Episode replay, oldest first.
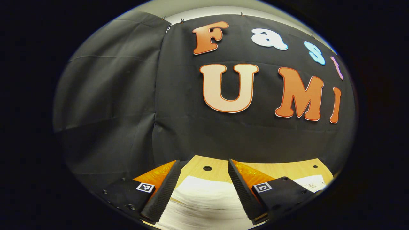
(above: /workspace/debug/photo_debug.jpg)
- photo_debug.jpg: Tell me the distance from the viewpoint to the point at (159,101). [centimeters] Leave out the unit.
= 62.3
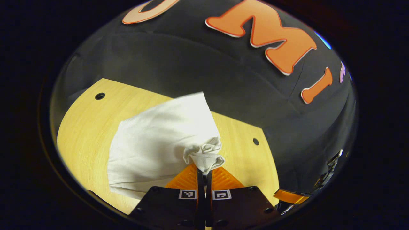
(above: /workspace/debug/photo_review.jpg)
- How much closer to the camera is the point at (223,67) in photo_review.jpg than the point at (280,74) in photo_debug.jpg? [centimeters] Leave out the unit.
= 10.6
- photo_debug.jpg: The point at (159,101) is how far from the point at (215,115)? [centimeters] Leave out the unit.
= 38.1
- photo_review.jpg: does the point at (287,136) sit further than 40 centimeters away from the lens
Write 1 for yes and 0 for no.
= 1
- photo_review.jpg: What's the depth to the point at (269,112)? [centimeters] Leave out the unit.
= 49.7
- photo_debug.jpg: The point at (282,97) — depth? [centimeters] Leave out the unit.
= 44.3
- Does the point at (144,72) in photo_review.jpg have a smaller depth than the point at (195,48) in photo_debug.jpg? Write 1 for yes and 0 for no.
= 1
